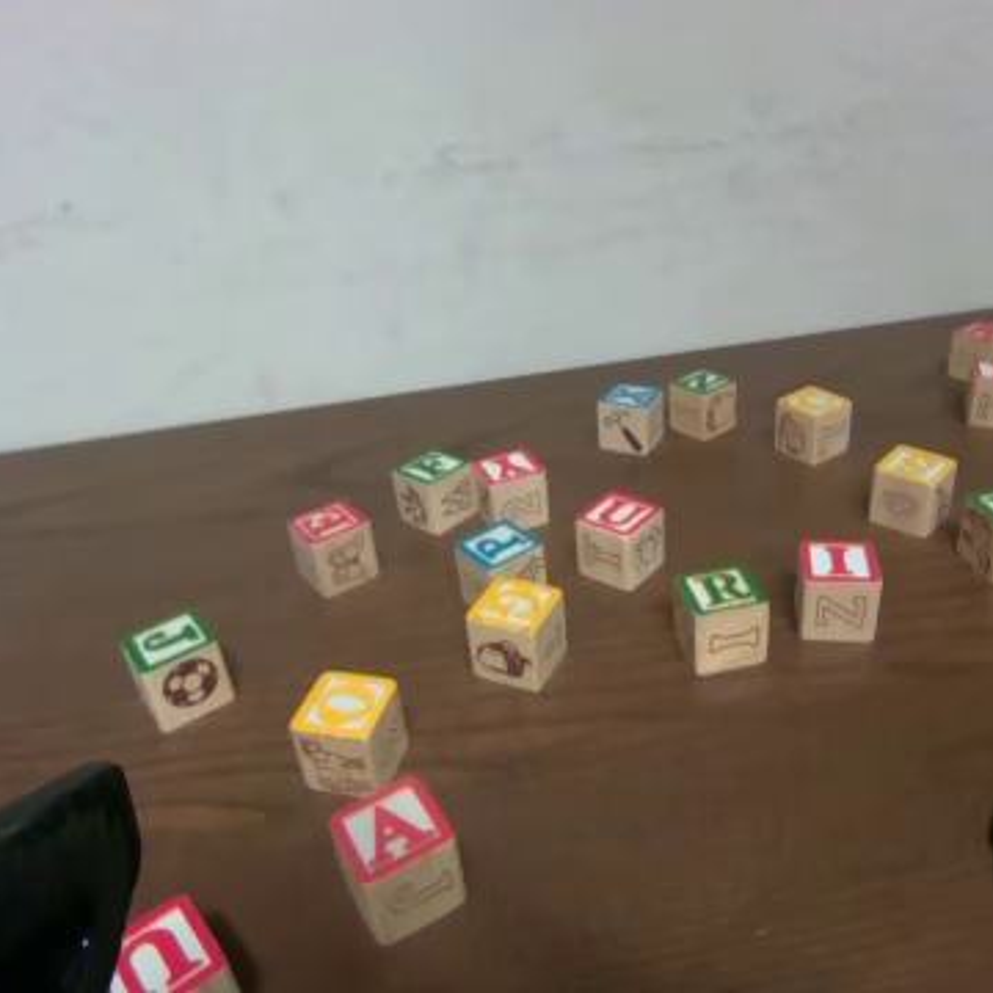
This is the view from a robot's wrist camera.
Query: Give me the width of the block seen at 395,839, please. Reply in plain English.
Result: The block seen at 395,839: about 3.2 centimeters.
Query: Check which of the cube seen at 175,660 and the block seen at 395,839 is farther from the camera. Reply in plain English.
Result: The more distant is the cube.
